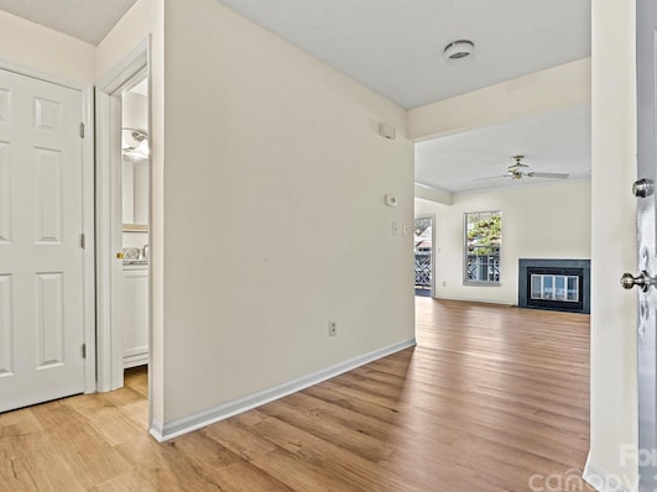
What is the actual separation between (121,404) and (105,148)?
1.73 metres

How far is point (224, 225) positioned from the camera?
223cm

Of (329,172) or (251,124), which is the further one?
(329,172)

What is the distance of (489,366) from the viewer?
10.1 ft

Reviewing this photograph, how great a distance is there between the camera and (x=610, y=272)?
53.6 inches

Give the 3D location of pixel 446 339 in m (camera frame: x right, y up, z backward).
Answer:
(1.37, -1.09, -4.16)

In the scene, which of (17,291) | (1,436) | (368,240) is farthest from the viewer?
(368,240)

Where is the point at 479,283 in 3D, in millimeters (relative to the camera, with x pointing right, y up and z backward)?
(3303, -825, -7781)

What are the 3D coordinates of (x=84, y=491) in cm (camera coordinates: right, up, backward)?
(-99, -100, -154)

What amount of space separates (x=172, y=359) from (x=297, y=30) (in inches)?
85.9

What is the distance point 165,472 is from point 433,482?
1170mm

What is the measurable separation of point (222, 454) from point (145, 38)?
224 cm

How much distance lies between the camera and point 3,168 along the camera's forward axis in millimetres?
2347

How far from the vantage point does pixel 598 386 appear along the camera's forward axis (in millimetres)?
1423

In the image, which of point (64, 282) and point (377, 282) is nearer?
point (64, 282)

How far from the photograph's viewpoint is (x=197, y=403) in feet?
6.79

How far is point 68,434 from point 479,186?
287 inches

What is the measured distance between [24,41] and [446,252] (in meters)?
7.67

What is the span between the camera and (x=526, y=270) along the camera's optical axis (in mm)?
7090

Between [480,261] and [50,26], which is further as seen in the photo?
[480,261]

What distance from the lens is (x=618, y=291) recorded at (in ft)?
4.37

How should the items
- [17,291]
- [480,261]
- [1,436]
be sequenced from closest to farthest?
[1,436]
[17,291]
[480,261]

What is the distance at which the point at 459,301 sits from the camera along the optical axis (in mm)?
7962
